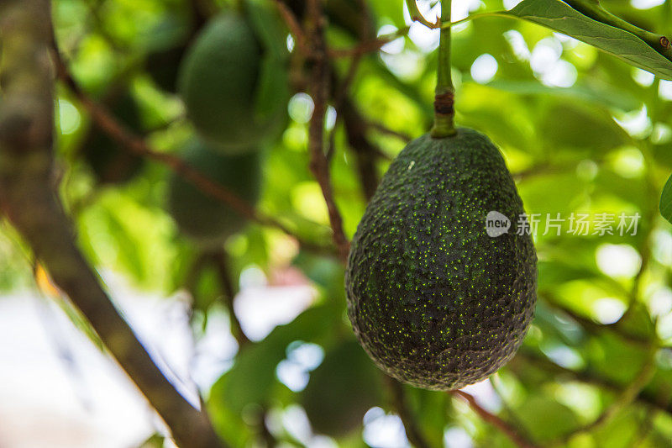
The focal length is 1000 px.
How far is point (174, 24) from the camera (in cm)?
79.3
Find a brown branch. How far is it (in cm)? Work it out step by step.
Pixel: (172, 160)
Edge pixels: (54, 57), (333, 251)
Apparent size = sqrt((333 - 54)**2 + (251 - 57)**2) = 340 px
Real size ~ 21.3 cm
Depth = focal length * real size / apparent size = 1000 * 21.3 / 340 = 62.6 cm
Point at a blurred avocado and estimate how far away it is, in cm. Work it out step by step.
Pixel: (206, 207)
Edge pixels: (190, 238), (253, 149)
Apparent size = sqrt((253 - 190)**2 + (238 - 149)**2) = 109 px
Real size ~ 8.4 cm
Depth = focal length * real size / apparent size = 1000 * 8.4 / 109 = 77.1 cm
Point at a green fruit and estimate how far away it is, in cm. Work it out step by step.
Pixel: (441, 265)
Edge pixels: (433, 388), (461, 129)
Apparent size = sqrt((461 - 433)**2 + (388 - 129)**2) = 261 px
Real size ~ 11.2 cm
Depth = focal length * real size / apparent size = 1000 * 11.2 / 261 = 42.9 cm
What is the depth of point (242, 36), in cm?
68.0
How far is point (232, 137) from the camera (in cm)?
67.3
